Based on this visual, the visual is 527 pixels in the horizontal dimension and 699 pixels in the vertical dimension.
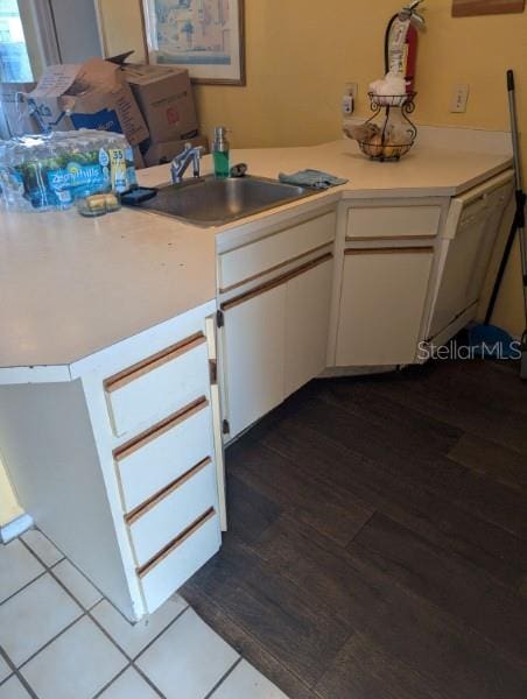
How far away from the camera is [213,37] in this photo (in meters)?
2.68

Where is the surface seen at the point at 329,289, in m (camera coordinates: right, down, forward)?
(0.25, -0.23, 1.86)

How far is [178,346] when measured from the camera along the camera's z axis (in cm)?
96

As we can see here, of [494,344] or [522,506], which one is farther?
[494,344]

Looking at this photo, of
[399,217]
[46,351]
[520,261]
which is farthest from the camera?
[520,261]

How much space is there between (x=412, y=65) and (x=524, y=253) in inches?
37.5

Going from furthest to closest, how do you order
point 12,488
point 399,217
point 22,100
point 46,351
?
point 22,100
point 399,217
point 12,488
point 46,351

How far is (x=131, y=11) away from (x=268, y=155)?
5.56ft

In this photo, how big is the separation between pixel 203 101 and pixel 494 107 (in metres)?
1.70

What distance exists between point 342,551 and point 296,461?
1.26 ft

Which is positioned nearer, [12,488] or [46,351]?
[46,351]

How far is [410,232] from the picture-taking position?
1.79 metres

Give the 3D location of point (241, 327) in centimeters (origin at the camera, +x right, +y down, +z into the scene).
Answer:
(-7, -7, 151)

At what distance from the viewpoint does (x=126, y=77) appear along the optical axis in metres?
2.66

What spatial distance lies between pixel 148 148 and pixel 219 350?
181cm

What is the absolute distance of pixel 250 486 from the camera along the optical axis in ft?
5.40

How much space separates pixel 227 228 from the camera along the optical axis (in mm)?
1319

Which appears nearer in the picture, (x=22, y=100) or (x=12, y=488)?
(x=12, y=488)

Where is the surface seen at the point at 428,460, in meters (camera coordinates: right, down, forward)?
(0.59, 0.40, 1.75)

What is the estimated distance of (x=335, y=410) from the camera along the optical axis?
199 centimetres

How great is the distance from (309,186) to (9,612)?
1.55 m

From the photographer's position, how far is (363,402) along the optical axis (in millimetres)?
2033

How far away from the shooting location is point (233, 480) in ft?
5.48
